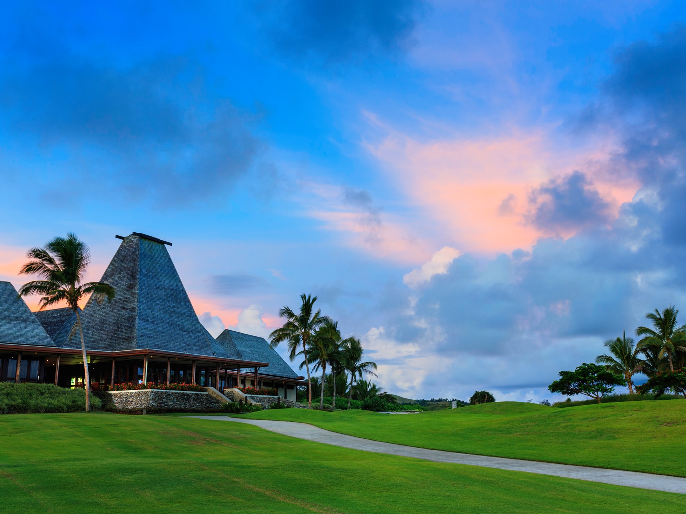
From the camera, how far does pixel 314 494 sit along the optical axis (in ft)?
31.3

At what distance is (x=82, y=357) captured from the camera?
39555 millimetres

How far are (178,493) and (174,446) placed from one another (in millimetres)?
7808

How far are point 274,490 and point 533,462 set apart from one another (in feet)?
33.6

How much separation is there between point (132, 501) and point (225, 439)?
33.4 feet

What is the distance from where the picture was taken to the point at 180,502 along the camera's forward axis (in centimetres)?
864

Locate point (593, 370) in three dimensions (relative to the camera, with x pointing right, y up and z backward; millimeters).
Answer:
(16335, -7422, -33979)

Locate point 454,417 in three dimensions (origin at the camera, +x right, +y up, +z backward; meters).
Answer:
(6.72, -9.68, -31.52)

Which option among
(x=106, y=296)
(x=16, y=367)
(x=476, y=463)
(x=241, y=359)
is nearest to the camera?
(x=476, y=463)

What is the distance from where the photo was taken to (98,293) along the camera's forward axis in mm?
46218

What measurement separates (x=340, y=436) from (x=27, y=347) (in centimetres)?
2412

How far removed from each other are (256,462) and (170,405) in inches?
1109

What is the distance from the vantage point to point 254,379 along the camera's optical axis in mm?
56340

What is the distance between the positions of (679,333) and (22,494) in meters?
55.2

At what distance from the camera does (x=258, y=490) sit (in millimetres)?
9615

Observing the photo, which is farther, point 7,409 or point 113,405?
point 113,405

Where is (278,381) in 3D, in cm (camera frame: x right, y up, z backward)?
(-753, -1458, -6159)

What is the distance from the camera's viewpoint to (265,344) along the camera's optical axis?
64811 mm

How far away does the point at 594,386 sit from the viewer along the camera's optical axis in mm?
34349

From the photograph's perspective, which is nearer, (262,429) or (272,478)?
(272,478)

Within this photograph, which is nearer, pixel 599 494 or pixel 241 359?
pixel 599 494

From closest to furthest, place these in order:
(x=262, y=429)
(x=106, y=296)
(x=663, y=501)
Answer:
(x=663, y=501) → (x=262, y=429) → (x=106, y=296)

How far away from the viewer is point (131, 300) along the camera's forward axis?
4399cm
